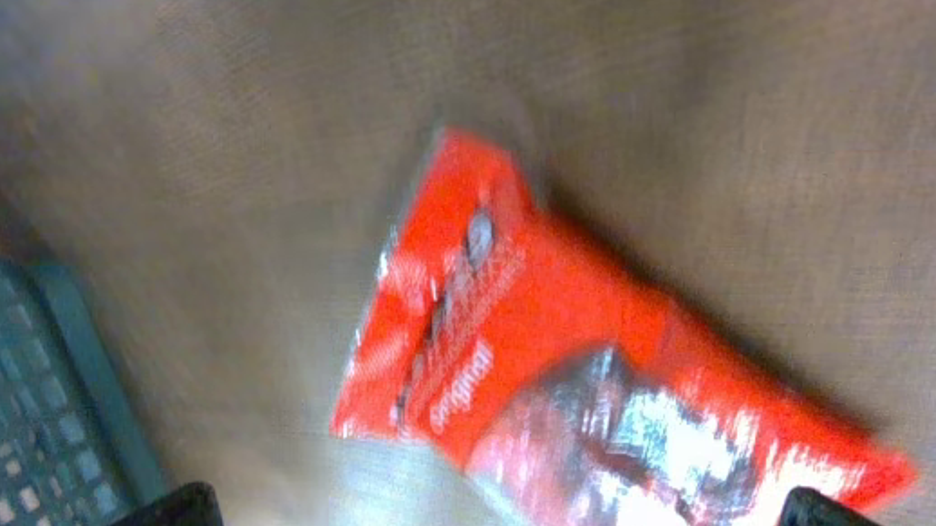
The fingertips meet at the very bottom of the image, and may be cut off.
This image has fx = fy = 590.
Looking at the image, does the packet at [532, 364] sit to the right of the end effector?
Yes.
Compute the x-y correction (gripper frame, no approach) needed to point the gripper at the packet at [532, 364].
Right: 1.3 cm, down: 4.5 cm.
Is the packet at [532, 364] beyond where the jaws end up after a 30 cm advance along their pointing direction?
No.
